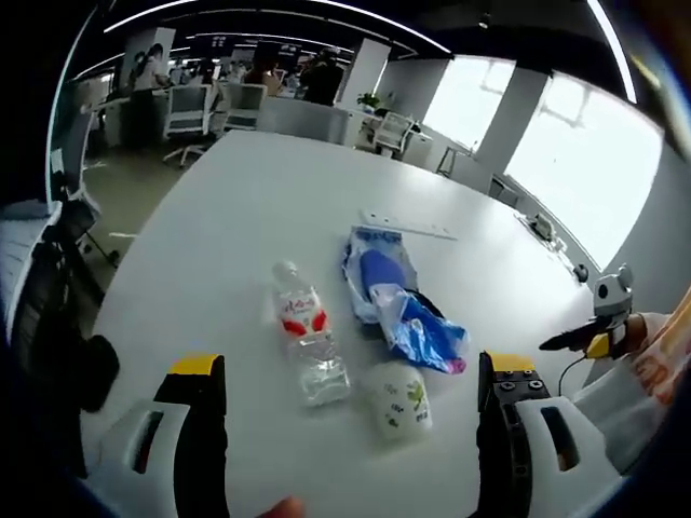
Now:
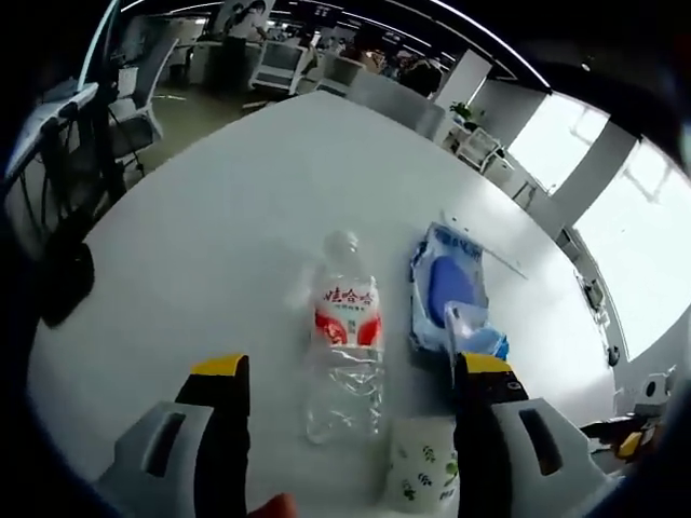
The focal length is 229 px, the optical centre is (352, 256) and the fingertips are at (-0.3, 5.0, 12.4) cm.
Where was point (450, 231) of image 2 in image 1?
[368, 229]
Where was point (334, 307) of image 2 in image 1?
[292, 314]
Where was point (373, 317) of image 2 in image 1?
[318, 312]
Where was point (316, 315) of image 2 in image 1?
[283, 322]
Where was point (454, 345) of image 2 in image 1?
[381, 314]
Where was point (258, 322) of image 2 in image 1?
[245, 342]
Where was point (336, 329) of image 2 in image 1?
[298, 327]
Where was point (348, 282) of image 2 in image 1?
[295, 295]
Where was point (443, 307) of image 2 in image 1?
[370, 291]
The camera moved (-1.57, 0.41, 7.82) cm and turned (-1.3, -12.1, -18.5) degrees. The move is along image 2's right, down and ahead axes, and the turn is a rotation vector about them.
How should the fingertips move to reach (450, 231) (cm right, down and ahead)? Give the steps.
Match in image 1: (368, 229)
Lens distortion: too large to triangulate
Depth by eye ≈ 32.7 cm
Right of the camera ≈ 15.2 cm
Down from the camera ≈ -3.8 cm
Offset = (right, down, depth) - fingertips = (15.2, -3.8, 32.7) - (-0.3, 5.0, 12.4) = (15.5, -8.8, 20.3) cm
Between the fingers? no
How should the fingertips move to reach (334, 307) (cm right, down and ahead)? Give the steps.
Match in image 1: (292, 314)
Lens distortion: too large to triangulate
Depth by eye ≈ 14.1 cm
Right of the camera = (x - centre x) · depth / focal length = (334 - 352) · 14.1 / 229 = -1.1 cm
Down from the camera = (y - centre y) · depth / focal length = (307 - 256) · 14.1 / 229 = 3.1 cm
Offset = (right, down, depth) - fingertips = (-1.1, 3.1, 14.1) - (-0.3, 5.0, 12.4) = (-0.8, -1.9, 1.7) cm
Between the fingers? no
